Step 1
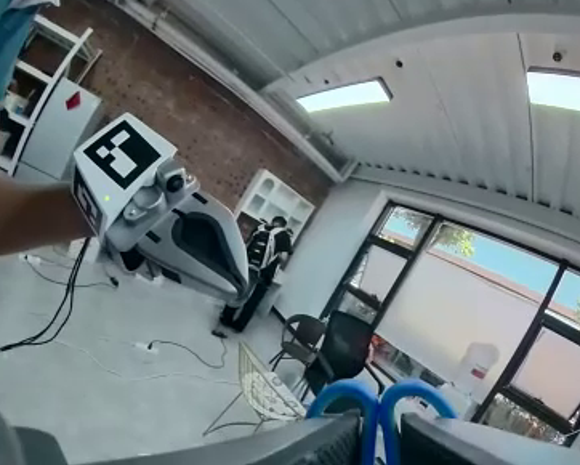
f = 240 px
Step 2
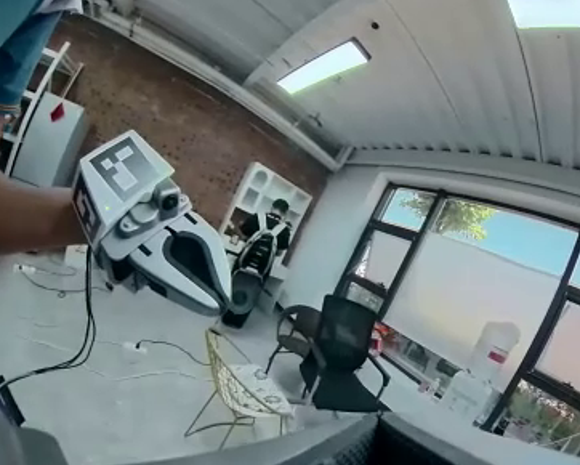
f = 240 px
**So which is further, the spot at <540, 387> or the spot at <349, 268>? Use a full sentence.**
Of the two, the spot at <540, 387> and the spot at <349, 268>, the farther is the spot at <349, 268>.

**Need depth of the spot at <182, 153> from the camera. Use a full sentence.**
The distance between the camera and the spot at <182, 153> comes out to 3.85 m.

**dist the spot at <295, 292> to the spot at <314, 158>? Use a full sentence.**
The Euclidean distance from the spot at <295, 292> to the spot at <314, 158> measures 2.53 m.

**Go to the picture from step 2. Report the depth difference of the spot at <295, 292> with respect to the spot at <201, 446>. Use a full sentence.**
Along the viewing axis, the spot at <295, 292> lies beyond the spot at <201, 446> by 3.14 m.

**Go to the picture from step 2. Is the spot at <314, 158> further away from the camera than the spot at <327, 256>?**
Yes.

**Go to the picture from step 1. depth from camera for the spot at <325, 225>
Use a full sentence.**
The distance between the lens and the spot at <325, 225> is 4.68 m.

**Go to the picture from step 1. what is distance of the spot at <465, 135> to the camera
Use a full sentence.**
Measured from the camera, the spot at <465, 135> is 2.07 m away.

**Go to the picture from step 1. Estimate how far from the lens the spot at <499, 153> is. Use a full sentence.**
The camera sees the spot at <499, 153> at a depth of 1.88 m.

